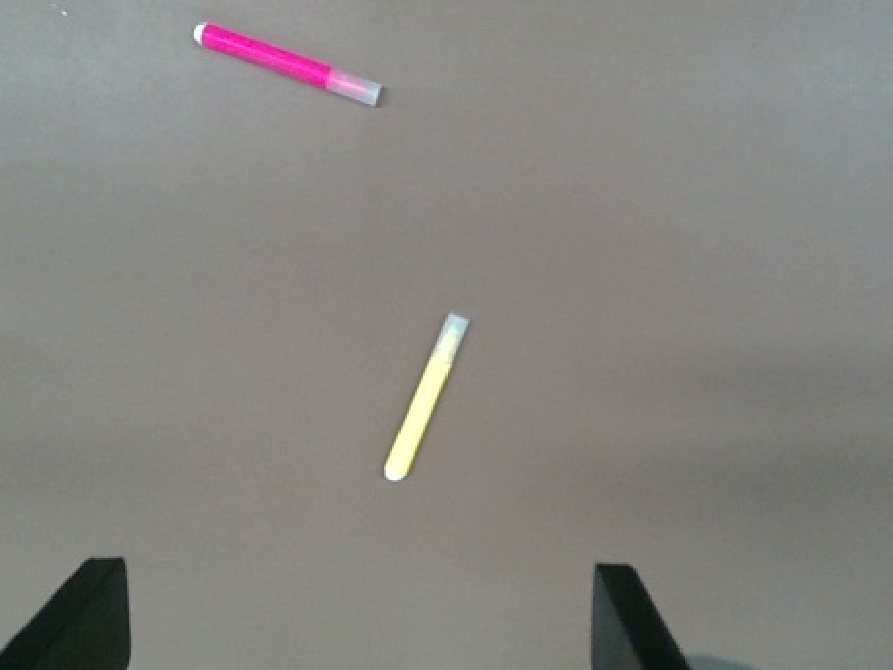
Prompt: Does the magenta pen near (291, 64) appear on the left or right relative to the tool tip?
(A) left (B) right
Response: (A) left

Prompt: Along the gripper's own up/down axis, how far is the magenta pen near (291, 64) from the gripper's pointing line?
(A) down by 17.4 centimetres (B) up by 17.4 centimetres
Response: (B) up by 17.4 centimetres

Prompt: I need the approach-axis distance from the fingertips to the yellow pen near (428, 397).
(A) 73.5 centimetres (B) 40.9 centimetres
Response: (B) 40.9 centimetres

Prompt: Quick check: fingertips to the magenta pen near (291, 64), along the approach axis, how far?
(A) 181.6 centimetres (B) 40.5 centimetres (C) 85.7 centimetres
Response: (B) 40.5 centimetres

